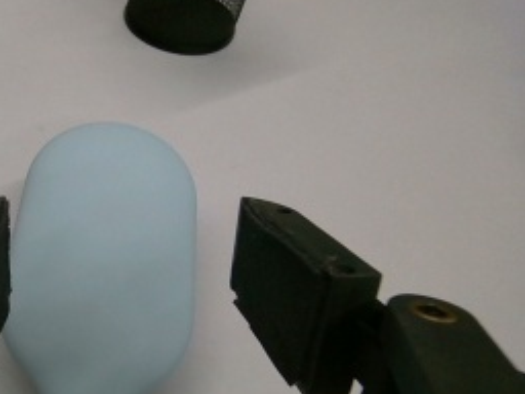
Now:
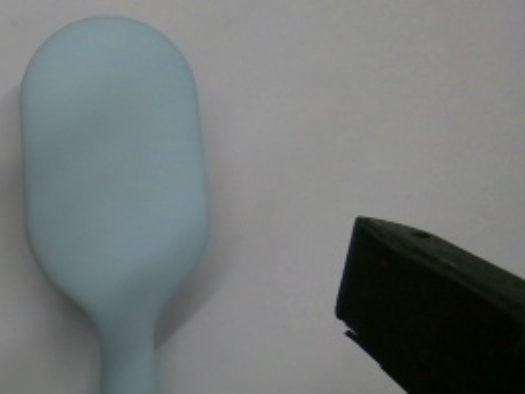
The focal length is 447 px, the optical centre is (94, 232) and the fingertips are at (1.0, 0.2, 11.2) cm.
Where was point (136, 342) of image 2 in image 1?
out of view
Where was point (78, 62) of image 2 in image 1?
[87, 150]
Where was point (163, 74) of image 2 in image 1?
[164, 174]
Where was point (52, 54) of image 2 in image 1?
[64, 140]
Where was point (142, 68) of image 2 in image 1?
[145, 166]
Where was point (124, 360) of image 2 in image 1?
out of view
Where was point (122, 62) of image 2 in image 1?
[127, 157]
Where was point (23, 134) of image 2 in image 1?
[22, 202]
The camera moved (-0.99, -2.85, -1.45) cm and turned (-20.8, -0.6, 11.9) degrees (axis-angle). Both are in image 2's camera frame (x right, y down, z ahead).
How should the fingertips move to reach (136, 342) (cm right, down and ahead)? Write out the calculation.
In image 1: out of view, so can't triangulate
Estimated depth ≈ 16.5 cm
Right of the camera = (x - centre x) × depth / focal length = (136 - 94) × 16.5 / 447 = 1.6 cm
Down from the camera = (y - centre y) × depth / focal length = (342 - 232) × 16.5 / 447 = 4.1 cm
Offset = (right, down, depth) - fingertips = (1.6, 4.1, 16.5) - (1.0, 0.2, 11.2) = (0.6, 3.9, 5.3) cm
Between the fingers? no
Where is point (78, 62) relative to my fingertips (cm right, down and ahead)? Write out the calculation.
In image 1: (87, 150)
Lens distortion: small
With the camera's turn undone = (87, 150) rotated by (20.8, 0.6, -11.9) degrees = (53, -34)
Disparity in y = -34 - 62 = -96 px
Pixels from centre = -34 - 232 = -266 px
Depth = (focal length × move down - pixels from centre × move ahead) / disparity = (447 × (-2.85) - (-266) × (-1.45)) / (-96) = (-1273.95 - 385.7) / (-96) = -1659.65 / (-96) = 17.3 cm
Right of the camera = (x - centre x) × depth / focal length = (78 - 94) × 17.3 / 447 = -0.6 cm
Down from the camera = (y - centre y) × depth / focal length = (62 - 232) × 17.3 / 447 = -6.6 cm
Offset = (right, down, depth) - fingertips = (-0.6, -6.6, 17.3) - (1.0, 0.2, 11.2) = (-1.6, -6.8, 6.1) cm
Between the fingers? no
